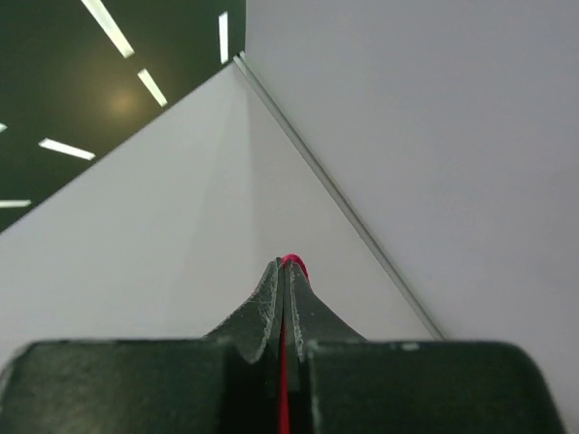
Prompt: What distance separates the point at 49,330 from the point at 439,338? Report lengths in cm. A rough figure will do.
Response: 101cm.

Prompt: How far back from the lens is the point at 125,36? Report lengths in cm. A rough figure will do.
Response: 203cm.

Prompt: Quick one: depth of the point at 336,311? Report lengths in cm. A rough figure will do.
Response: 102cm.

